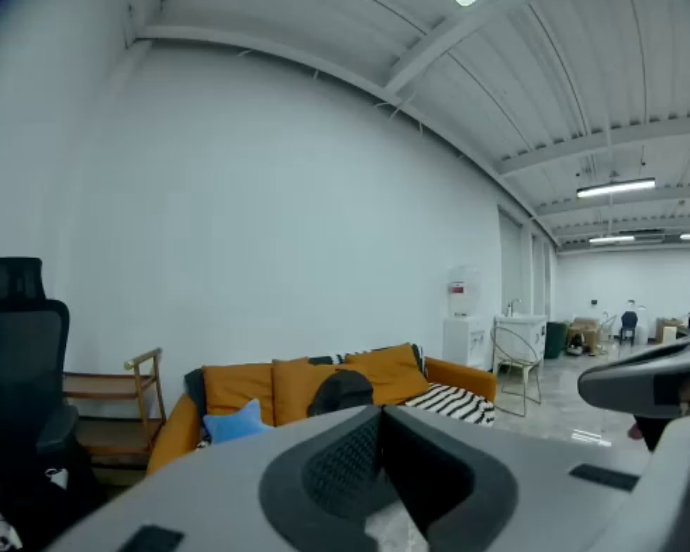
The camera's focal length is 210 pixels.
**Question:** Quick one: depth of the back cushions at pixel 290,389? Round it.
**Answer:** 83 cm

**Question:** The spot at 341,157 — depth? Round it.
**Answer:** 140 cm

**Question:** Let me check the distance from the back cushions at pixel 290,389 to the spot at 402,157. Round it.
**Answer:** 185 cm

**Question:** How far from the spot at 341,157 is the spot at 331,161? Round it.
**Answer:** 9 cm

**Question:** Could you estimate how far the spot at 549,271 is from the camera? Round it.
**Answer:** 377 cm

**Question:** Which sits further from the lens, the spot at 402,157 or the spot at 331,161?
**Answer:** the spot at 402,157

